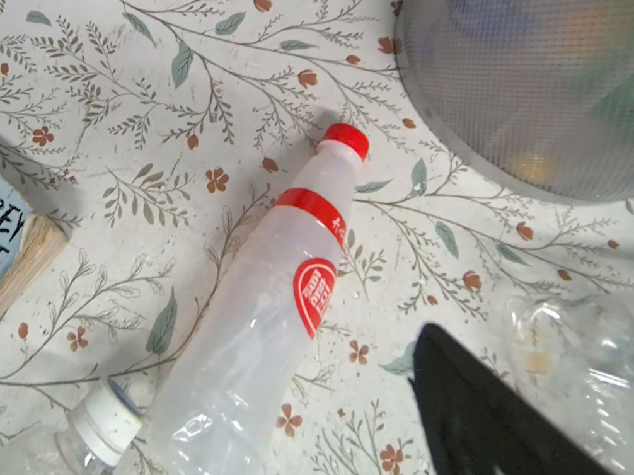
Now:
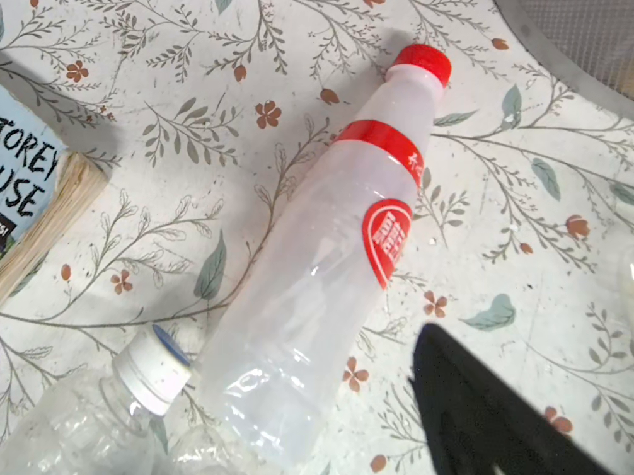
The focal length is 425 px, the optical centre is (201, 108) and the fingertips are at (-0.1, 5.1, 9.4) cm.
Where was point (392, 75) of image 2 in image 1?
[322, 149]
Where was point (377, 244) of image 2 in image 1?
[306, 298]
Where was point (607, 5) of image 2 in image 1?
[484, 99]
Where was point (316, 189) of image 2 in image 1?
[256, 249]
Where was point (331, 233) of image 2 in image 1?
[268, 289]
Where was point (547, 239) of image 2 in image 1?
[449, 291]
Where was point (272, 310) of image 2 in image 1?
[216, 360]
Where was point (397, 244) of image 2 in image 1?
[323, 298]
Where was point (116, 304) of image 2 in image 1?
[71, 361]
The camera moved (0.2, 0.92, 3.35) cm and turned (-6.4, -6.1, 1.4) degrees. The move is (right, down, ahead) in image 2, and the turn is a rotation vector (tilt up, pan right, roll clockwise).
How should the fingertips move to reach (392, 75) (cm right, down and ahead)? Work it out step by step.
In image 1: (322, 149)
Lens distortion: small, but non-square pixels can throw off triangulation
Depth: about 24.0 cm
Right of the camera: about 10.8 cm
Down from the camera: about -1.7 cm
From the fingertips = (right, down, depth) - fingertips = (10.8, -1.7, 24.0) - (-0.1, 5.1, 9.4) = (10.9, -6.8, 14.6) cm
If I closed now, would that point be between the fingertips? no
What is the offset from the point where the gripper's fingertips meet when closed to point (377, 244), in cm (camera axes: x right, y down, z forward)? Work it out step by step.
In image 1: (306, 298)
Lens distortion: small
Without the rotation = (306, 298) rotated by (6.4, 6.1, -1.4) degrees = (354, 246)
Parallax in x = 354 - 377 = -23 px
Pixels from centre = 354 - 201 = 153 px
Depth = (focal length * move right - pixels from centre * move ahead) / parallax = (425 * 0.2 - 153 * 3.35) / (-23) = (85 - 512.55) / (-23) = -427.55 / (-23) = 18.6 cm
Right of the camera: about 7.7 cm
Down from the camera: about 5.6 cm
From the fingertips = (right, down, depth) - fingertips = (7.7, 5.6, 18.6) - (-0.1, 5.1, 9.4) = (7.8, 0.5, 9.2) cm
If I closed now, would that point be between the fingertips? no
